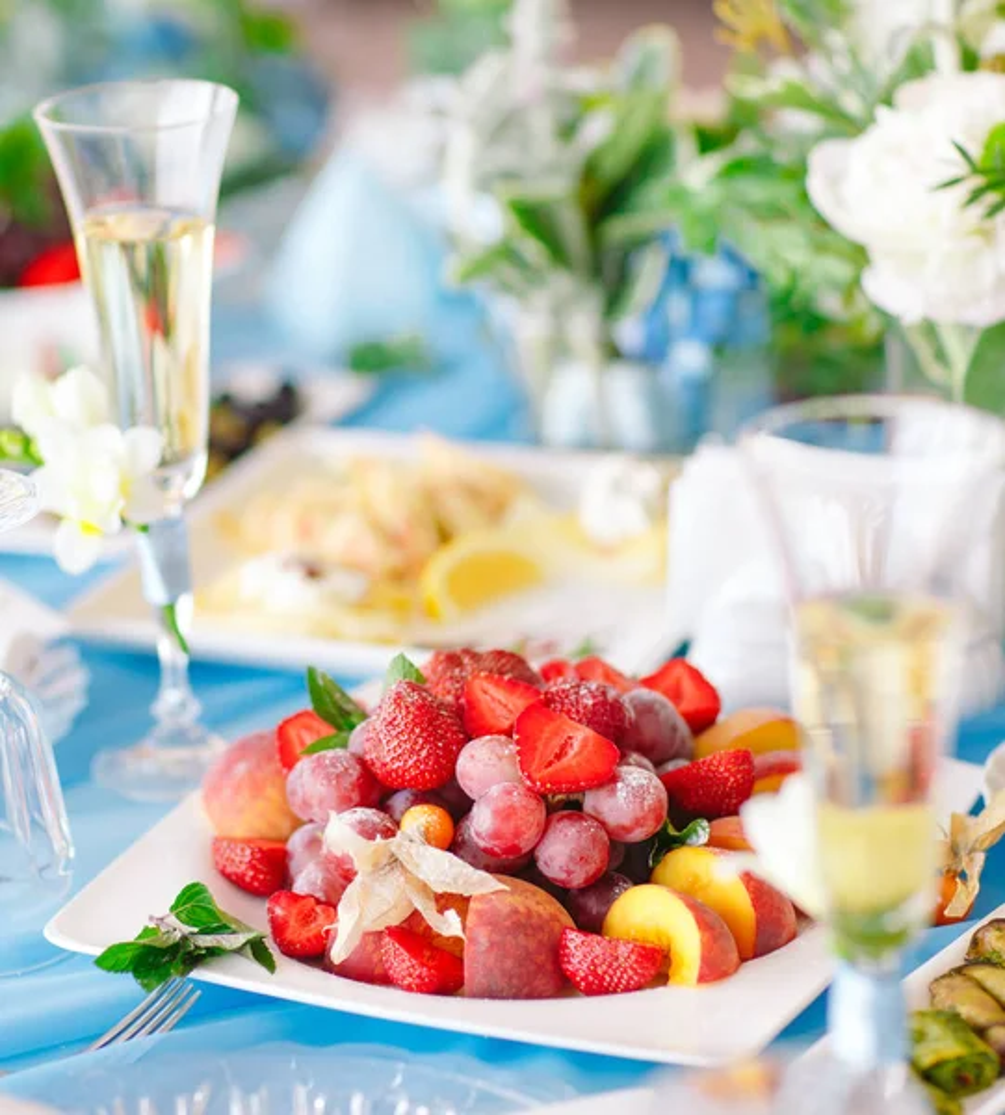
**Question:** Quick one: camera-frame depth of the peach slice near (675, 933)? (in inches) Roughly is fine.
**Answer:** I'd say 31 inches.

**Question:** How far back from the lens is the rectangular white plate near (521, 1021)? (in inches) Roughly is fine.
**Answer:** The camera is 30 inches from the rectangular white plate near (521, 1021).

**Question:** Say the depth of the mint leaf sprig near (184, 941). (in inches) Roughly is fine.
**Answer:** It's 31 inches away.

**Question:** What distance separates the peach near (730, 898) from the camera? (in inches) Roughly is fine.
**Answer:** About 31 inches.

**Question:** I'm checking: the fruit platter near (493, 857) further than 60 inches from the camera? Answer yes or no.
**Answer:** No.

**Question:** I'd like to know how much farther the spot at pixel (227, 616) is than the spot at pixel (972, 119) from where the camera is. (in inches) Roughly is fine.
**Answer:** Around 7 inches, I think.

